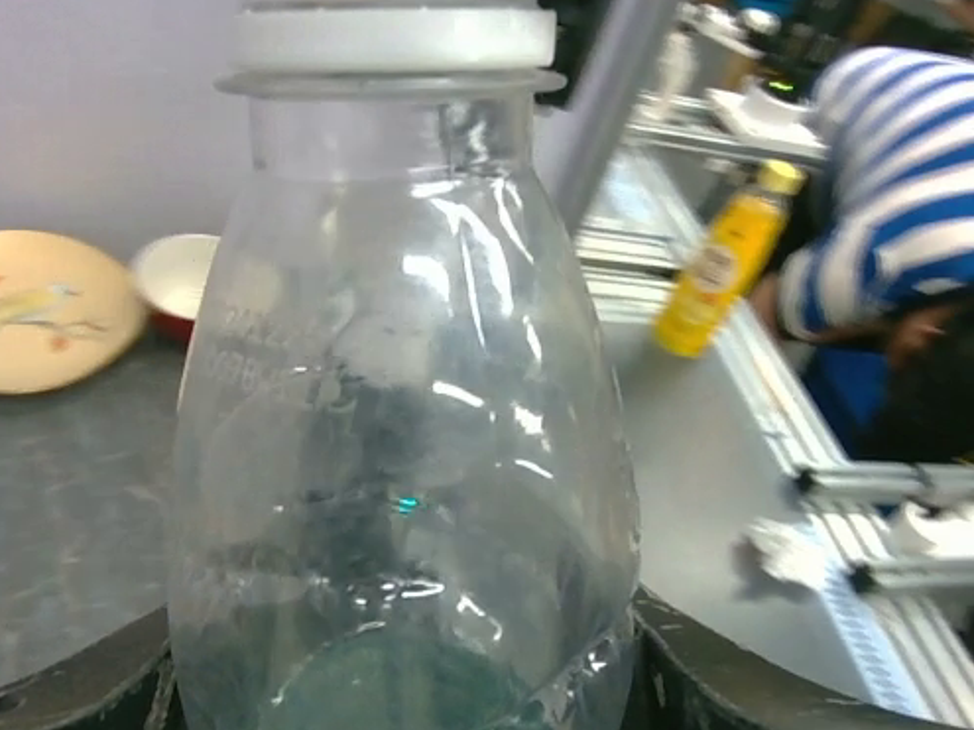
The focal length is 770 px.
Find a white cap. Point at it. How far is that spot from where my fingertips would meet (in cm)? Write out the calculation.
Where the fingertips would meet: at (418, 550), depth ≈ 14.9 cm
White cap: at (329, 38), depth ≈ 6.8 cm
Forward = object depth - fingertip depth = 6.8 - 14.9 = -8.1 cm
Right of the fingertips ≈ -0.7 cm
Down from the fingertips ≈ -5.6 cm
Straight-line distance = sqrt(forward^2 + right^2 + down^2) = sqrt((-8.1)^2 + (-0.7)^2 + (-5.6)^2) = 9.9 cm
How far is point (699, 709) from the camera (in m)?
0.073
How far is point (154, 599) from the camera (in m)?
0.531
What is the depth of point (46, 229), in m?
0.726
